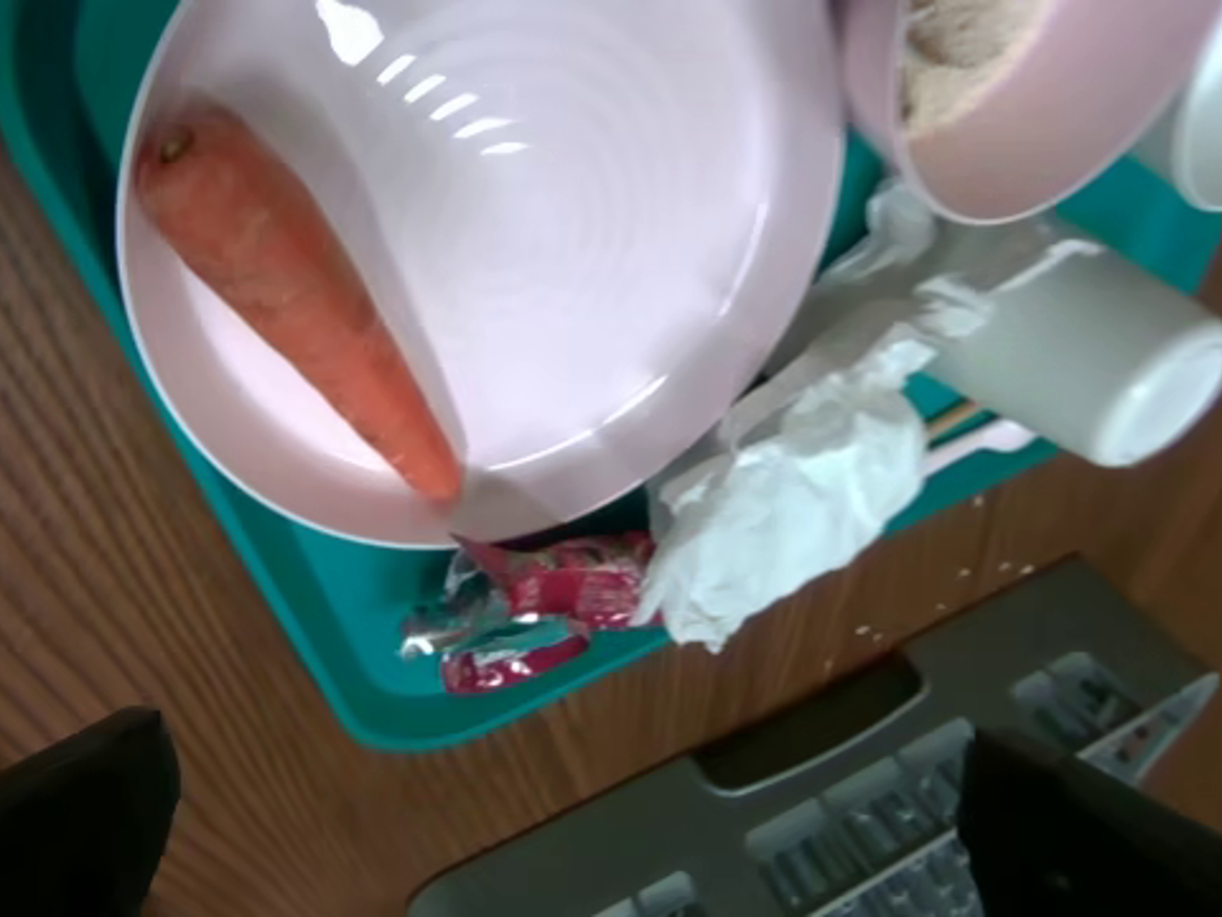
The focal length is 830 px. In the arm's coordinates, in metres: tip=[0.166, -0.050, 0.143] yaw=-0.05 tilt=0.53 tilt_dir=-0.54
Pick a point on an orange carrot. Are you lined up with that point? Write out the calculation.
Orange carrot: at (230, 207)
Spot straight below the gripper: (315, 299)
Gap right in the picture ≈ -0.012 m
Gap up in the picture ≈ 0.022 m
Picture right, in the arm's axes = (cos(yaw), sin(yaw)) = (cos(-0.05), sin(-0.05)) = (0.999, -0.050)
Picture up, in the arm's axes = (-sin(yaw), cos(yaw)) = (0.050, 0.999)
Move = gap right × picture right + gap up × picture up = -0.012 × (0.999, -0.050) + 0.022 × (0.050, 0.999) = (-0.011, 0.023) m
New position = tip + move = (0.166, -0.050) + (-0.011, 0.023) = (0.155, -0.027) m
Distance to move = √((-0.011)² + 0.023²) = 0.025 m
Lined up (within 0.02 m)? 0.025 ≥ 0.02, so no
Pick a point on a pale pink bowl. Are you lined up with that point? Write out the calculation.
Pale pink bowl: at (1067, 110)
Spot straight below the gripper: (315, 299)
Gap right in the picture ≈ 0.217 m
Gap up in the picture ≈ 0.014 m
Picture right, in the arm's axes = (cos(yaw), sin(yaw)) = (cos(-0.05), sin(-0.05)) = (0.999, -0.050)
Picture up, in the arm's axes = (-sin(yaw), cos(yaw)) = (0.050, 0.999)
Move = gap right × picture right + gap up × picture up = 0.217 × (0.999, -0.050) + 0.014 × (0.050, 0.999) = (0.217, 0.003) m
New position = tip + move = (0.166, -0.050) + (0.217, 0.003) = (0.383, -0.047) m
Distance to move = √(0.217² + 0.003²) = 0.217 m
Lined up (within 0.02 m)? 0.217 ≥ 0.02, so no
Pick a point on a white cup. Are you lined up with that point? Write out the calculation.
White cup: at (1095, 360)
Spot straight below the gripper: (315, 299)
Gap right in the picture ≈ 0.227 m
Gap up in the picture ≈ -0.055 m
Picture right, in the arm's axes = (cos(yaw), sin(yaw)) = (cos(-0.05), sin(-0.05)) = (0.999, -0.050)
Picture up, in the arm's axes = (-sin(yaw), cos(yaw)) = (0.050, 0.999)
Move = gap right × picture right + gap up × picture up = 0.227 × (0.999, -0.050) + (-0.055) × (0.050, 0.999) = (0.224, -0.066) m
New position = tip + move = (0.166, -0.050) + (0.224, -0.066) = (0.390, -0.116) m
Distance to move = √(0.224² + (-0.066)²) = 0.234 m
Lined up (within 0.02 m)? 0.234 ≥ 0.02, so no
